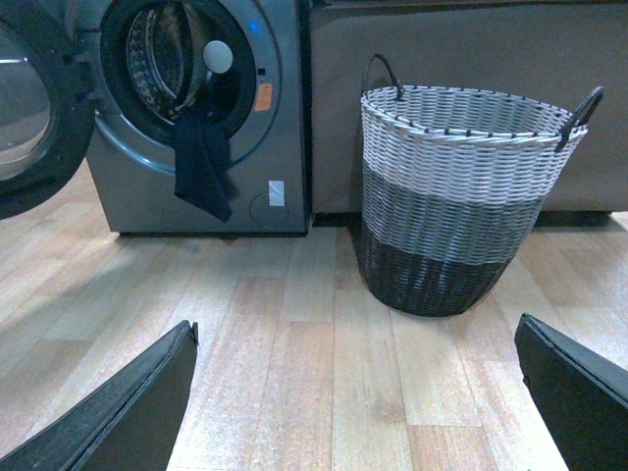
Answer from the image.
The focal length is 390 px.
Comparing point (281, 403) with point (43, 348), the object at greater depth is point (43, 348).
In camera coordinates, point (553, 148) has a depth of 65.9 centimeters.
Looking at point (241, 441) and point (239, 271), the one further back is point (239, 271).
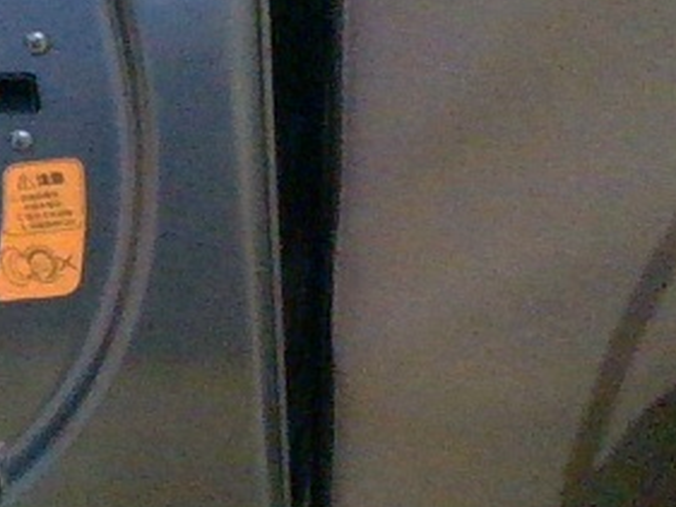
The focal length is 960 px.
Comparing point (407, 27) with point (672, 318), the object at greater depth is point (672, 318).
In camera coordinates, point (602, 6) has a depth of 29.5 centimeters.
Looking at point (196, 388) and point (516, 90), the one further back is point (196, 388).
